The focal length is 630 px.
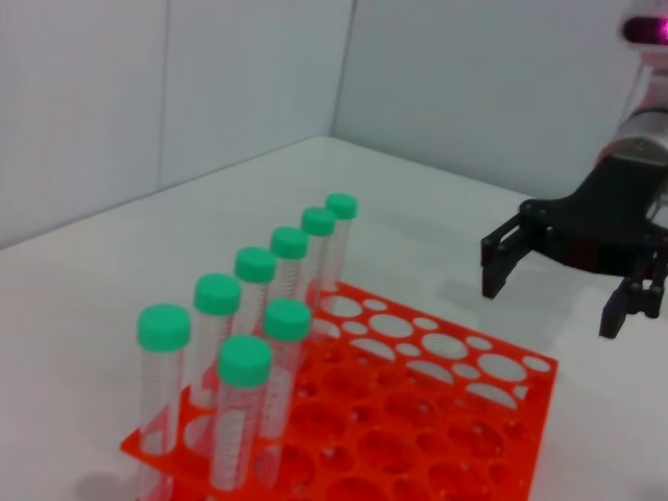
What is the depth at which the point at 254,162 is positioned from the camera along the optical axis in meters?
0.810

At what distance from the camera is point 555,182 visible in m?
0.876

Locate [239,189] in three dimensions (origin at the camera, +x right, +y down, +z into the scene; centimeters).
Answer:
(-9.9, -7.2, 72.1)

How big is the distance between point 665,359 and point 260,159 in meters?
0.514

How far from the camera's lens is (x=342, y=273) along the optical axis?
58.1 cm

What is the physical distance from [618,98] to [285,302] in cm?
68.3

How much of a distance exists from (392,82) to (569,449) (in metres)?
0.644

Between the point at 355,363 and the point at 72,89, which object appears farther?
the point at 72,89

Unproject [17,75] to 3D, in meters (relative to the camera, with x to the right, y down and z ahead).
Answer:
(-0.233, -0.133, 0.482)

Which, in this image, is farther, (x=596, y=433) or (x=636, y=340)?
(x=636, y=340)

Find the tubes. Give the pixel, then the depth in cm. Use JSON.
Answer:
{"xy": [242, 419], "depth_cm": 26.0}

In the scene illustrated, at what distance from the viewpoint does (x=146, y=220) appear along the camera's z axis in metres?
0.607

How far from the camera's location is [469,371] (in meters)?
0.393

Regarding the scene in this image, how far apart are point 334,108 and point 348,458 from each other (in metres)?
0.755

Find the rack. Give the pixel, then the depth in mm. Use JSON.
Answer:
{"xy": [449, 419], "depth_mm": 339}

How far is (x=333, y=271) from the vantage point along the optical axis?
41.6cm

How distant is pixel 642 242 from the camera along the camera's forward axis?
389mm

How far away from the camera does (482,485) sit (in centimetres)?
30.4

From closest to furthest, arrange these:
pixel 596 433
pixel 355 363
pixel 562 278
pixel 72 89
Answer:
pixel 355 363, pixel 596 433, pixel 72 89, pixel 562 278
